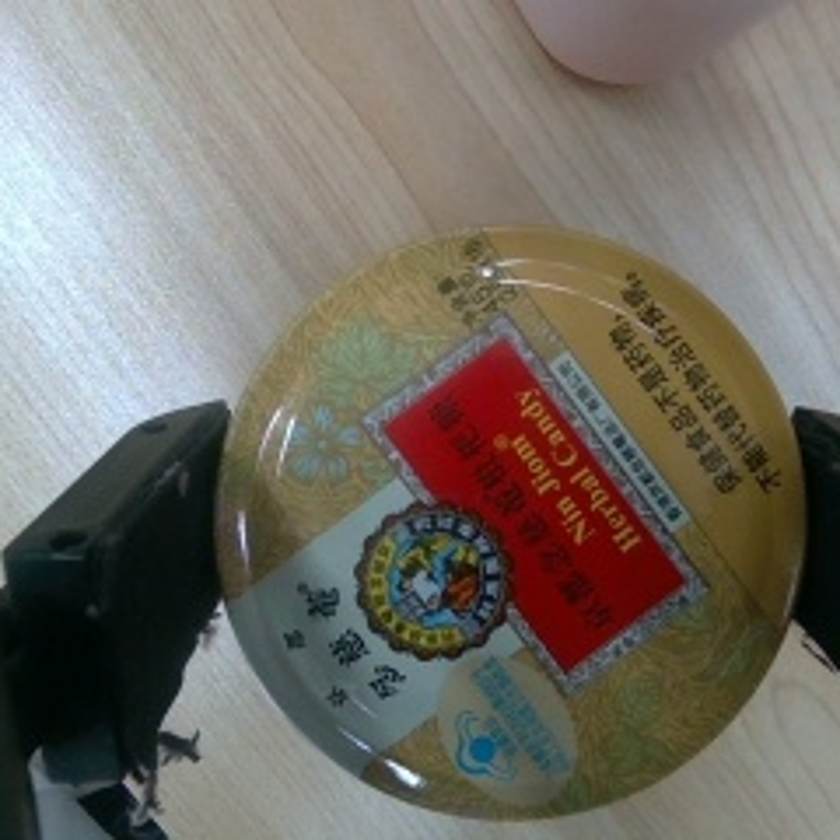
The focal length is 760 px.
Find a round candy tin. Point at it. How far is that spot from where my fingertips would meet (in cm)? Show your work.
Where the fingertips would meet: pixel (485, 463), depth: about 11.2 cm
Round candy tin: pixel (512, 526), depth: about 8.2 cm
Ahead = object depth - fingertip depth = 8.2 - 11.2 = -3.0 cm
Right of the fingertips: about 0.1 cm
Down from the fingertips: about 0.5 cm
Distance = sqrt(ahead^2 + right^2 + down^2) = sqrt((-3.0)^2 + 0.1^2 + 0.5^2) = 3.0 cm
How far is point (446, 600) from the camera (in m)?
0.083
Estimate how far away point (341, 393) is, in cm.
8.2
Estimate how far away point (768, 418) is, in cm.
8.4
